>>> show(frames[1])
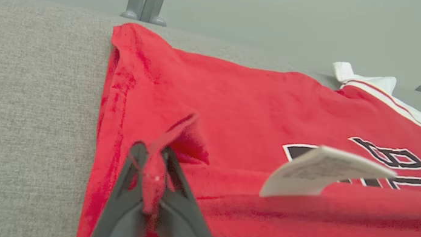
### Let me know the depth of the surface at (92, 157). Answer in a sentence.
That's 6 in.

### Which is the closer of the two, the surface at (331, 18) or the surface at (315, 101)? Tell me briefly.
The surface at (315, 101), by the look of it.

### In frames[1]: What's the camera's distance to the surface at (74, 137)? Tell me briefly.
Approximately 6 in.

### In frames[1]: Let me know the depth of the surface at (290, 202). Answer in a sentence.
That's 5 in.

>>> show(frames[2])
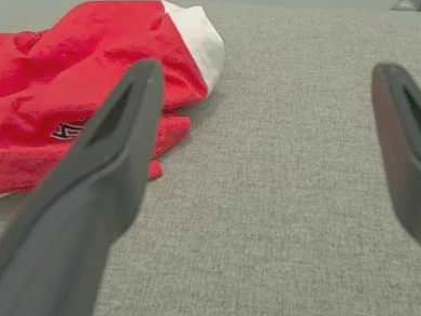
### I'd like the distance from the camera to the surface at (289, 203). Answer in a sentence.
The surface at (289, 203) sits about 11 in away.

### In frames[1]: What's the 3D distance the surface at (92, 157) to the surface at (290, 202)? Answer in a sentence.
It's about 4 in.

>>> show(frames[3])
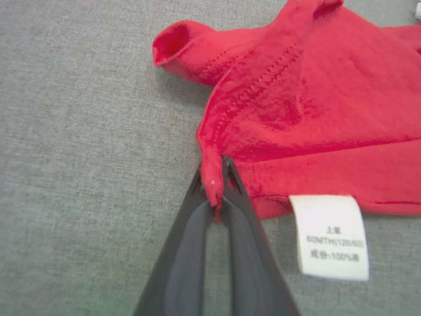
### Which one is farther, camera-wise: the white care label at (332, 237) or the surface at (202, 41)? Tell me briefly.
Farther: the surface at (202, 41)

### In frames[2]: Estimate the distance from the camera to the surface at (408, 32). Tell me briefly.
About 16 in from the camera.

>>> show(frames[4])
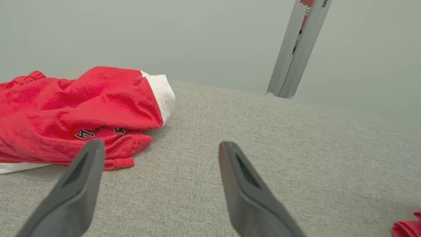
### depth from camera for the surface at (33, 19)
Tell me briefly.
Approximately 28 in.

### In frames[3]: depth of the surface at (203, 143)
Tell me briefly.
About 4 in.

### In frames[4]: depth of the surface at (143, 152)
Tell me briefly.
Estimated at 11 in.

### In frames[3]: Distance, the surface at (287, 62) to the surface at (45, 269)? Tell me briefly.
Somewhere around 5 in.

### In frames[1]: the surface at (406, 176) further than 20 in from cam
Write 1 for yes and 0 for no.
0

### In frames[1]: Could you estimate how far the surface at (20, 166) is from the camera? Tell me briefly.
Maybe 5 in.

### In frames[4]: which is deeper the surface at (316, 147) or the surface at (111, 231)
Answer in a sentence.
The surface at (316, 147) is more distant.

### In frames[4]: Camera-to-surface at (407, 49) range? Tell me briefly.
About 30 in.

